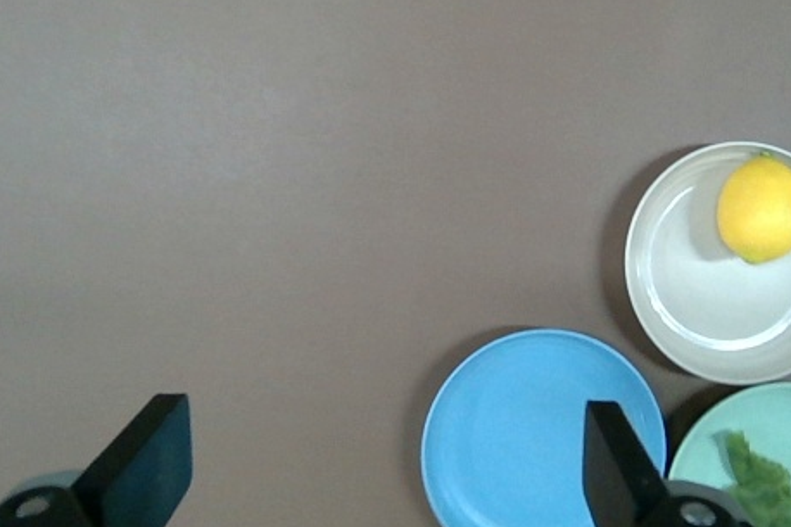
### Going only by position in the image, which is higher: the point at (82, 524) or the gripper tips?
the gripper tips

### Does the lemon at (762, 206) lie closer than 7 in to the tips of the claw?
no

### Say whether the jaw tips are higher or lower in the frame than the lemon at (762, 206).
lower

